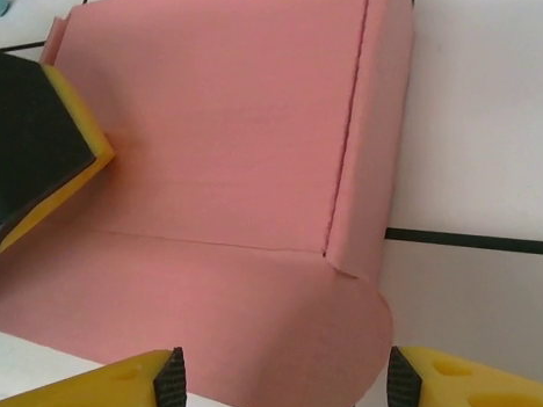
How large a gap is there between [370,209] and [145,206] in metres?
0.071

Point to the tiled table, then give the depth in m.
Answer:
(531, 117), 0.143 m

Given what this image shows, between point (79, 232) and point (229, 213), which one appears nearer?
point (229, 213)

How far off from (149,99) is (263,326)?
3.76 inches

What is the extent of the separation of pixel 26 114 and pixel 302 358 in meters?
0.101

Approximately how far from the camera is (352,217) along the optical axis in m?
0.121

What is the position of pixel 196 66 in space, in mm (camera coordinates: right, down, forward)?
(-26, -48, 161)

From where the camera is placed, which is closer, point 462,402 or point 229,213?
point 462,402

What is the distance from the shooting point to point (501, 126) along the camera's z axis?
0.146 m

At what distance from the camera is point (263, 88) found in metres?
0.143

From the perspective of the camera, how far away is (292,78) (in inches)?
5.49

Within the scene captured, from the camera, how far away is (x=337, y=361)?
0.115 m

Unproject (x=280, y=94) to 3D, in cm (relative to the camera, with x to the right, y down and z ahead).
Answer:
(0.3, -3.3, 14.0)

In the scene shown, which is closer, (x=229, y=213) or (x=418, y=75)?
(x=229, y=213)

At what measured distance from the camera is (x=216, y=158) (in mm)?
143

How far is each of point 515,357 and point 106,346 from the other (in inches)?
4.50

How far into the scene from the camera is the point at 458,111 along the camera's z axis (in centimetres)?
15.4

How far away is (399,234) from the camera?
0.151 metres
